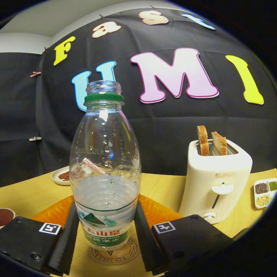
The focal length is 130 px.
| the spot at pixel [134, 82] → the pale wooden counter at [161, 188] length | 0.49 metres |
| nearer item, the spot at pixel [134, 82] vs the pale wooden counter at [161, 188] | the pale wooden counter at [161, 188] |
| nearest pick (the spot at pixel [149, 195], the spot at pixel [189, 108]) | the spot at pixel [149, 195] |
| point-to-point distance the spot at pixel [194, 146]–the spot at pixel [189, 108] | 0.25 metres |
| camera depth of the spot at pixel [194, 146] | 0.27 metres |
| depth to the spot at pixel [120, 188] | 0.09 metres |
| the spot at pixel [116, 222] distance to camera | 0.09 metres |
| camera range to the spot at pixel [188, 219] | 0.07 metres |
